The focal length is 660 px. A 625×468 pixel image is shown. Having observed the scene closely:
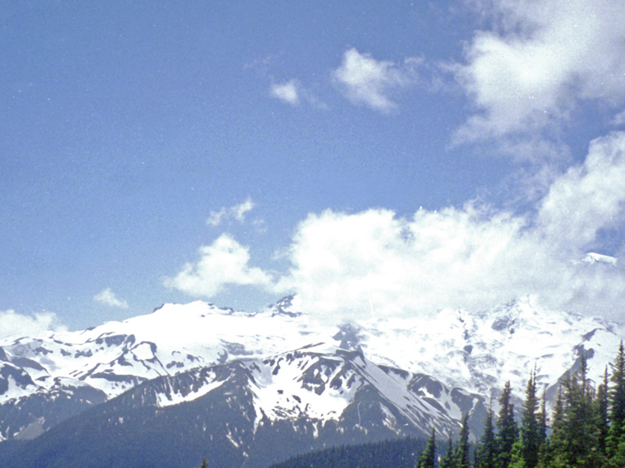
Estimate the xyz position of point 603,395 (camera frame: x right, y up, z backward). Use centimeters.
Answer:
(2674, -1474, -6282)

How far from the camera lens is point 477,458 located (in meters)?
74.0

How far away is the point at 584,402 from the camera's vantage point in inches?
2071

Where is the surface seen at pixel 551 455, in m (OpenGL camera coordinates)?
(18.64, -17.17, -53.47)

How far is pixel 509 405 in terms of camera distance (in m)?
78.0

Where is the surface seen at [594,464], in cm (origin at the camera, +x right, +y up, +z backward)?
(1995, -1623, -4869)

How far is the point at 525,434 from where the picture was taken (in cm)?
6514

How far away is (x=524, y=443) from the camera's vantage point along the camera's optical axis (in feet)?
211

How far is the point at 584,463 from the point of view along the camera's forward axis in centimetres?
4837

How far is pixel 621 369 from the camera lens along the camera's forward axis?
6553 centimetres

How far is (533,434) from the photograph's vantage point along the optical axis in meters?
65.4

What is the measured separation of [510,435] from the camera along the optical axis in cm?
7403
